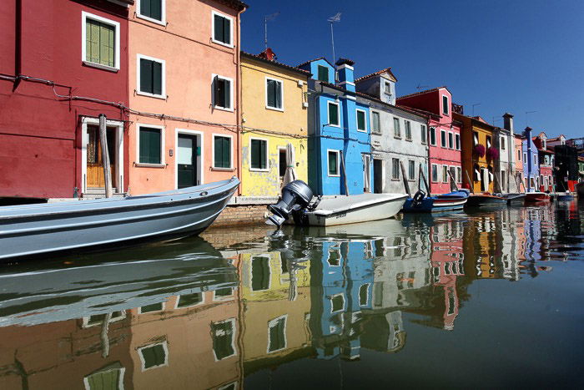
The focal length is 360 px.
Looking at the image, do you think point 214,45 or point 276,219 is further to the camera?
point 214,45

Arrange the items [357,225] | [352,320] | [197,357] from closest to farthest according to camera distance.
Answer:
[197,357], [352,320], [357,225]

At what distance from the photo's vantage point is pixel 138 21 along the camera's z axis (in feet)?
40.8

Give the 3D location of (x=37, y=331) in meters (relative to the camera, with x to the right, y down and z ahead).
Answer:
(-2.21, 1.19, 3.15)

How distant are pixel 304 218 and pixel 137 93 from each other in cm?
706

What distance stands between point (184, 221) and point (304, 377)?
6.66m

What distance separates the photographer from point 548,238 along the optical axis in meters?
9.34

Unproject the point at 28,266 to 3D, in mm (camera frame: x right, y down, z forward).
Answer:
(-4443, 1211, 6125)

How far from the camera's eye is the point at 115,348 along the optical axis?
9.03 ft

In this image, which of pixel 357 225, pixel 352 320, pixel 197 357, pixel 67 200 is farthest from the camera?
pixel 357 225

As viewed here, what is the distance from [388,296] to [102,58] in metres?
11.7

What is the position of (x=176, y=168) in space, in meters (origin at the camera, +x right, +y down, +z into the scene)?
(-4.17, -0.96, 13.09)

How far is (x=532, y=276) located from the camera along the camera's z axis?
16.3 feet

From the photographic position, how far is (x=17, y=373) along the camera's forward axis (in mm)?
2414

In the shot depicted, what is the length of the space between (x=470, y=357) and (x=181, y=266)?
4597 mm

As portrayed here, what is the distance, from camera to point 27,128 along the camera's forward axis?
1004 centimetres

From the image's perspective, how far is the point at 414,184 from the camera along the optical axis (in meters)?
25.6

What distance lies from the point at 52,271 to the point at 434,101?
94.4 feet

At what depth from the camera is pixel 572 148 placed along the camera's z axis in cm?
5769

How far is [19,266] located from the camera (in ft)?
20.2

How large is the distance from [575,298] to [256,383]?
145 inches

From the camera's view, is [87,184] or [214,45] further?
[214,45]

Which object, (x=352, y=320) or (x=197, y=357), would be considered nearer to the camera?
(x=197, y=357)
